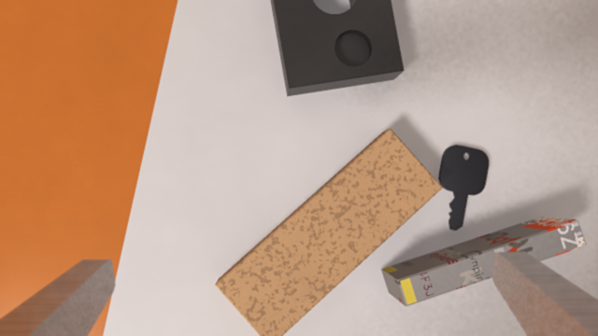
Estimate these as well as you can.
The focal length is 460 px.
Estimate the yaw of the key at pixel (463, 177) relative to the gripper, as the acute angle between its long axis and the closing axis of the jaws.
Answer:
77°.
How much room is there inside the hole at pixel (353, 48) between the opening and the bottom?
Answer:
6 millimetres.
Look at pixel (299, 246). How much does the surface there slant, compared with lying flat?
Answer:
0°.
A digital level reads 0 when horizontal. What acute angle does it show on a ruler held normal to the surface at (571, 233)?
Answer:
90°.
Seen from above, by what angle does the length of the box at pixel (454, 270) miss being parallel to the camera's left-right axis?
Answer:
17°.
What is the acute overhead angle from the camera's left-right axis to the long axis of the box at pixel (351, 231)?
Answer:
42°.
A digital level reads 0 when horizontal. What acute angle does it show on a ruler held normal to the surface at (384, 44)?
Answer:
90°.
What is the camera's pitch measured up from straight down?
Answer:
5°.
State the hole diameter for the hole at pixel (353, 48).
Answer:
19 millimetres.
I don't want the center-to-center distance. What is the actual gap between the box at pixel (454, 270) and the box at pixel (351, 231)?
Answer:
13 millimetres.
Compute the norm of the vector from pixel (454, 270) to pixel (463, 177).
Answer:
55 millimetres.
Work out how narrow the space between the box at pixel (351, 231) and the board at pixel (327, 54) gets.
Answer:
27 millimetres.
